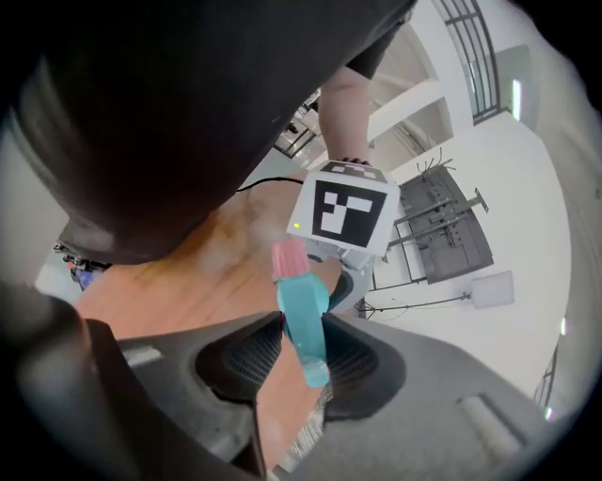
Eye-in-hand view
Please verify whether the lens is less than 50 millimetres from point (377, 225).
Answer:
no
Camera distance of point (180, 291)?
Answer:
about 212 millimetres
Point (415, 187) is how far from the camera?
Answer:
about 1308 millimetres
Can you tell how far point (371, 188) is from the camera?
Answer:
about 88 millimetres
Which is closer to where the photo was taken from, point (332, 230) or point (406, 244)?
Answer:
point (332, 230)
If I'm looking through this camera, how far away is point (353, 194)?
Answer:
about 94 millimetres
